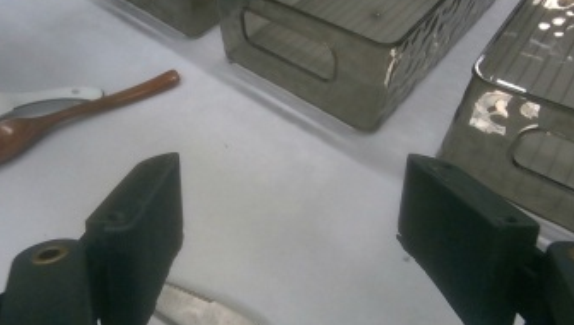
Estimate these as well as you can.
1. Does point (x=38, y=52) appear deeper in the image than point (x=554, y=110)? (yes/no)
Yes.
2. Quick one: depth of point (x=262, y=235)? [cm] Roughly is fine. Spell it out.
Twenty-two centimetres.
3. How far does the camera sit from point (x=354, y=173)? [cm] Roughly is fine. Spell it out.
Twenty-five centimetres.
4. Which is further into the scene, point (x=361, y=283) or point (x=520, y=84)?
Point (x=520, y=84).
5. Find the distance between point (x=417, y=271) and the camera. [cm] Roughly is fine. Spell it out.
Twenty-one centimetres.
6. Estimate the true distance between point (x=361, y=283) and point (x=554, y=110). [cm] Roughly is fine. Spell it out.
Twelve centimetres.
